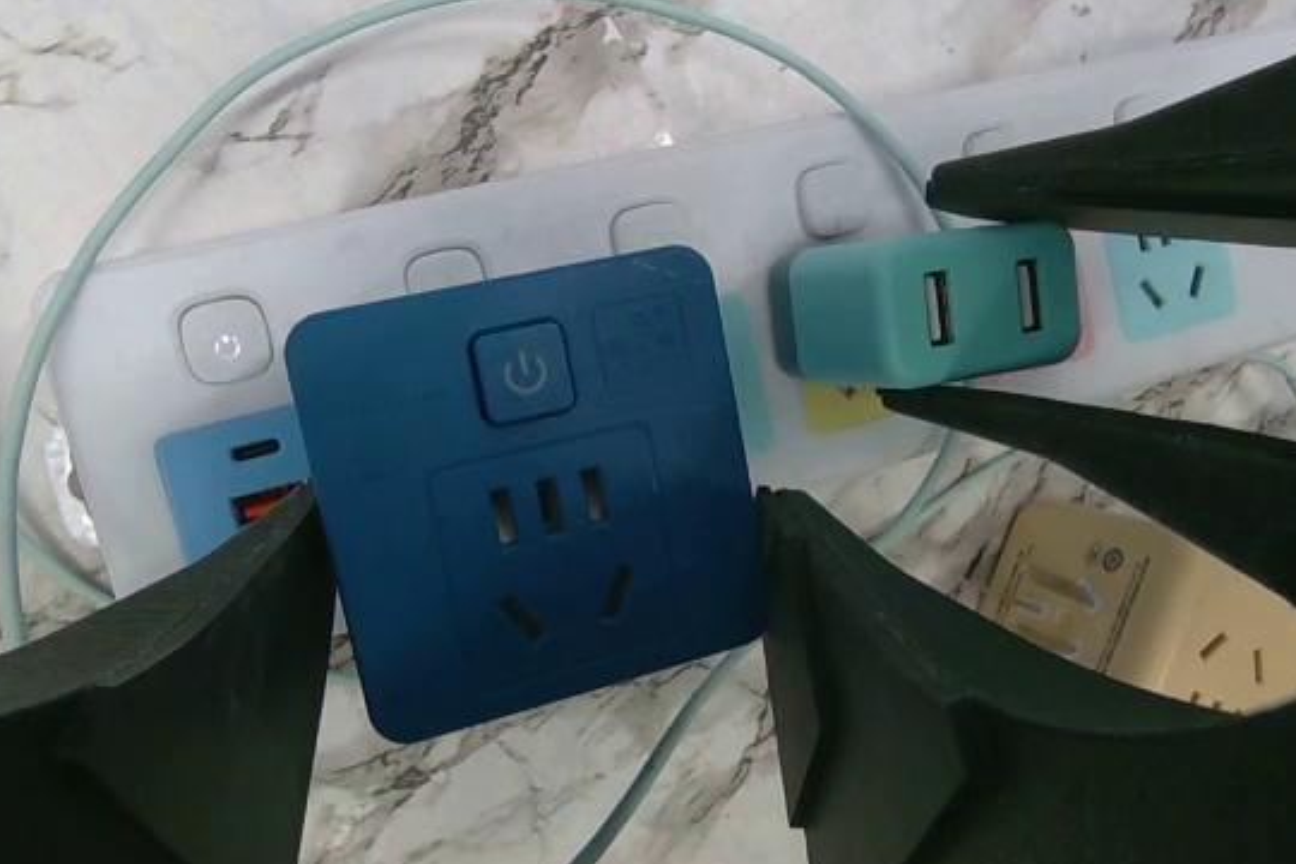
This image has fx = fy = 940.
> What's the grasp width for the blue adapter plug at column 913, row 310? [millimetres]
25
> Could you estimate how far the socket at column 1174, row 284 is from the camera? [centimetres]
22.4
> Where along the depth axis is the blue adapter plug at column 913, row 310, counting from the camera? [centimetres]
15.6
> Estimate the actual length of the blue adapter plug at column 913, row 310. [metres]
0.059
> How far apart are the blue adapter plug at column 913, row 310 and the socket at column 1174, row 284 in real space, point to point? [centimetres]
11.0
